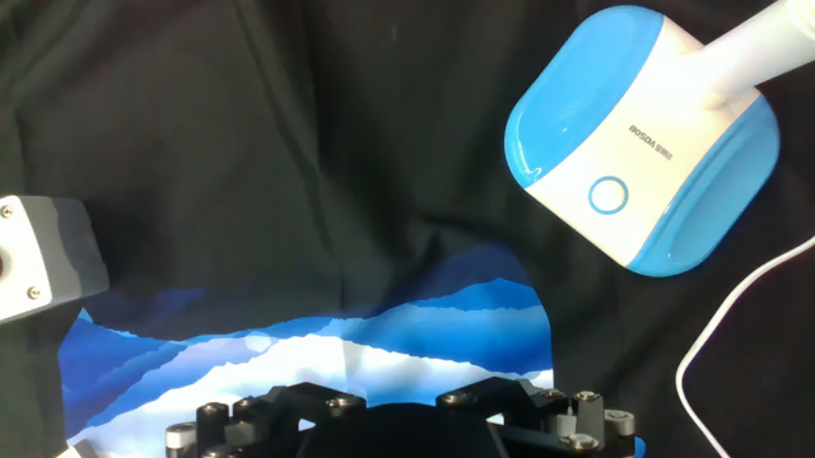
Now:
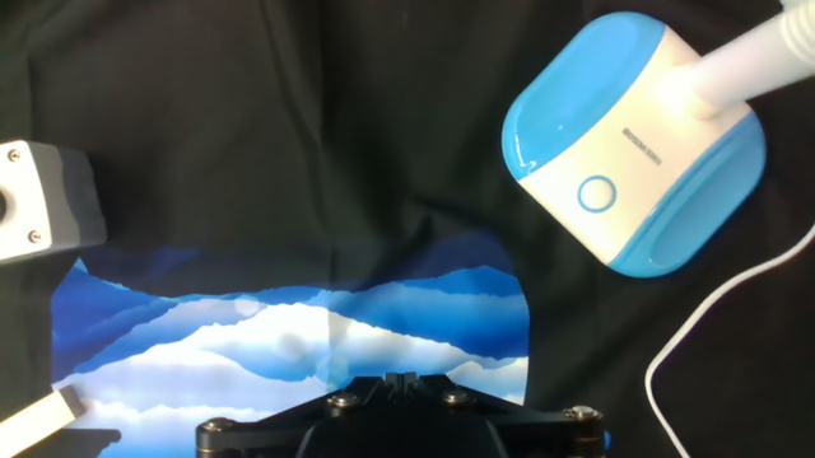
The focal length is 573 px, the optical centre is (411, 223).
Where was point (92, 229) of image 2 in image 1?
[93, 278]
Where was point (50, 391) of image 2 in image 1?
[65, 447]
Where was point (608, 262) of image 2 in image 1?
[626, 264]
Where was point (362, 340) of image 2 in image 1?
[378, 367]
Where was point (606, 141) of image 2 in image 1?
[613, 140]
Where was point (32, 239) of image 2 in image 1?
[31, 296]
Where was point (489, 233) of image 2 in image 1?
[500, 245]
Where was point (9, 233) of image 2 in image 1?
[8, 291]
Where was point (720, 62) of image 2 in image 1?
[723, 50]
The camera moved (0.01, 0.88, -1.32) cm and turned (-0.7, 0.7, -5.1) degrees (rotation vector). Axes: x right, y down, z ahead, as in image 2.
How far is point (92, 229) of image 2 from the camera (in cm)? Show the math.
Match in image 1: (93, 278)
Lens distortion: small
Corrected for the turn = (93, 278) rotated by (0.7, -0.7, 5.1) degrees = (81, 242)
Parallax in y = 242 - 229 = 13 px
Pixels from centre = 242 - 223 = 19 px
Depth = (focal length · move down - pixels from centre · move ahead) / parallax = (573 · 0.88 - 19 · (-1.32)) / 13 = (504.24 - (-25.08)) / 13 = 529.32 / 13 = 40.7 cm
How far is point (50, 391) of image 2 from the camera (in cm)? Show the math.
Match in image 1: (65, 447)
Lens distortion: small
Corrected for the turn = (65, 447) rotated by (0.7, -0.7, 5.1) degrees = (39, 409)
Parallax in y = 409 - 391 = 18 px
Pixels from centre = 409 - 223 = 186 px
Depth = (focal length · move down - pixels from centre · move ahead) / parallax = (573 · 0.88 - 186 · (-1.32)) / 18 = (504.24 - (-245.52)) / 18 = 749.76 / 18 = 41.7 cm
